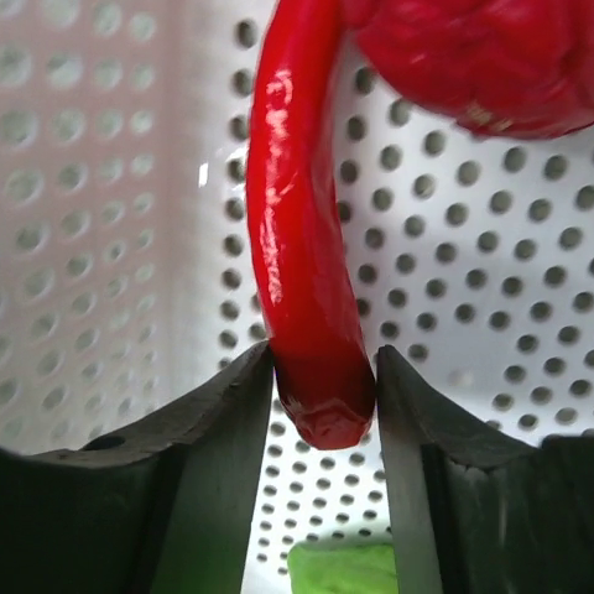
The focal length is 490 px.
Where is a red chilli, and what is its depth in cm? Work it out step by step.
Position in the image: (300, 248)
Edges: (249, 230), (338, 222)
Span in pixels = sqrt((338 - 249)^2 + (230 - 222)^2) = 89 px
Physical span ≈ 2.2 cm
Distance from the camera = focal length * physical span / span in pixels = 490 * 2.2 / 89 = 12.1 cm
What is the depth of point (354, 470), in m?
0.19
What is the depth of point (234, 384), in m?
0.11
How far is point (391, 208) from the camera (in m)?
0.14
